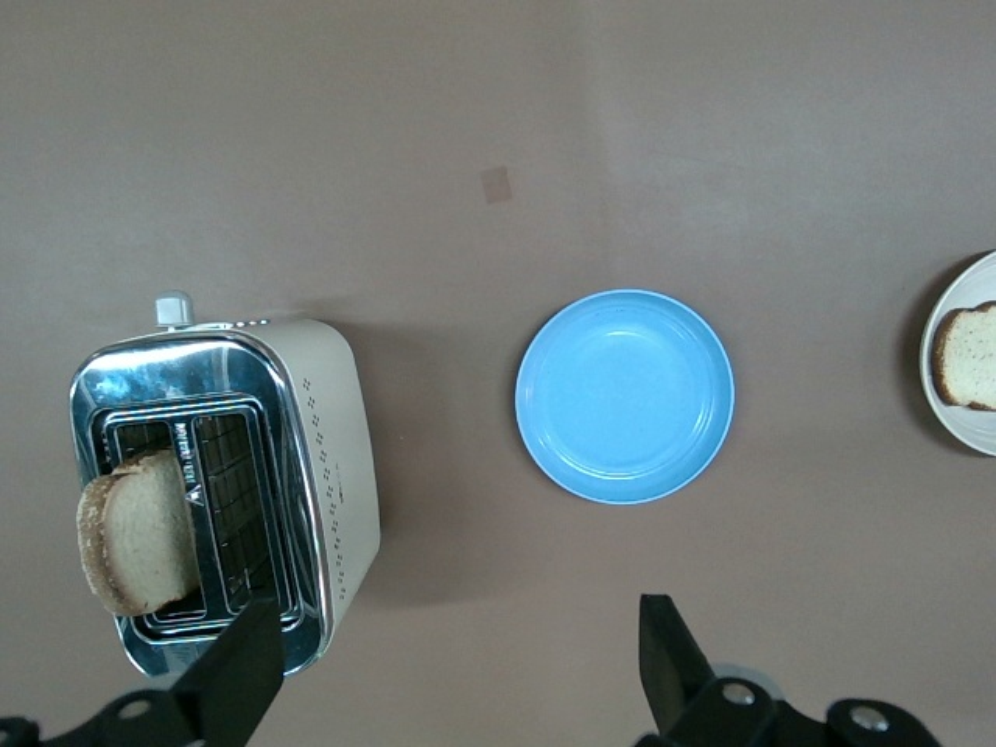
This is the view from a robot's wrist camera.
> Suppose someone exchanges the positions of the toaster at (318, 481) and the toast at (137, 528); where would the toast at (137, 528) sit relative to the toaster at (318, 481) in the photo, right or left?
right
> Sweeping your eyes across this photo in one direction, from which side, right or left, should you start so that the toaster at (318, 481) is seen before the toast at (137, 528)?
right
